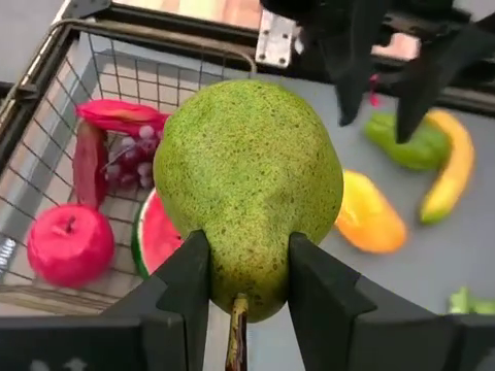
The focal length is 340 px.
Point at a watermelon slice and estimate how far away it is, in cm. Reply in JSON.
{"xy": [155, 240], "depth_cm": 33.1}
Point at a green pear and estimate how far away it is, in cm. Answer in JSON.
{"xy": [249, 169], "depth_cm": 9.4}
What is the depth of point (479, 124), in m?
0.484
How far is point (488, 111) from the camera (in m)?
0.489
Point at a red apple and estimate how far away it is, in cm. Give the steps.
Position in the image: (70, 237)
Opposite edges: (27, 246), (113, 246)
Size in pixels = 113 - 27 = 86 px
Real size ≈ 7.1 cm
Distance from the camera = focal length × real size / size in pixels = 340 × 7.1 / 86 = 28.1 cm
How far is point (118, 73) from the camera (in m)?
0.446
